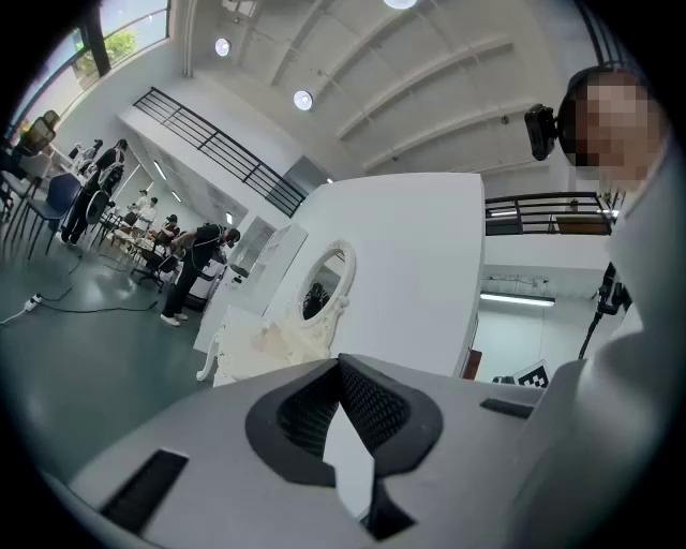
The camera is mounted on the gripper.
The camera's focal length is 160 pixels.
I'd like to know the distance between point (x=474, y=224) and point (x=294, y=325). Answer in millimetres. Reply in plain English.
They're about 1210 mm apart.

how far away is point (x=358, y=165) from the camera in this shot
Answer in millimetres. Reply in plain English.
It's roughly 5208 mm from the lens.

Which is nearest the camera out of point (x=411, y=183) and point (x=474, y=224)? Reply in plain English.
Point (x=474, y=224).

If I drew a straight line from point (x=433, y=329) to point (x=208, y=199), how long would it be (millimetres)? Reply in plain English.
~5718 mm

Which one's further back, point (x=208, y=199) or point (x=433, y=329)? Reply in plain English.
Point (x=208, y=199) is further away.

How far are point (x=411, y=183) and point (x=428, y=182) from each other (millimetres)? Reply in plain English.
They're about 160 mm apart.

